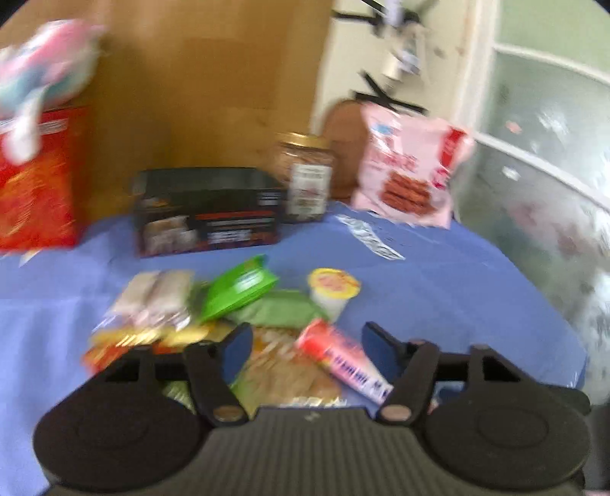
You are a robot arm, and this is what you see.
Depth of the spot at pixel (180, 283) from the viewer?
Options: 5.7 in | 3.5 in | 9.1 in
9.1 in

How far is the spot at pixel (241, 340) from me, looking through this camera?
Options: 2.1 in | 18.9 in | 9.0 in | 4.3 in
4.3 in

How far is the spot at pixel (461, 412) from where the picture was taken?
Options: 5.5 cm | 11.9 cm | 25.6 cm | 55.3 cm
5.5 cm

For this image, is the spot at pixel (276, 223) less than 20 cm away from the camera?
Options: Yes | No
No

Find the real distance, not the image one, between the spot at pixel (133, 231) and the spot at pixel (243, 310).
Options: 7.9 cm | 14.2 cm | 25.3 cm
25.3 cm

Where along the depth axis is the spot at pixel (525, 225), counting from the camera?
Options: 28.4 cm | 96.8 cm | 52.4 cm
52.4 cm

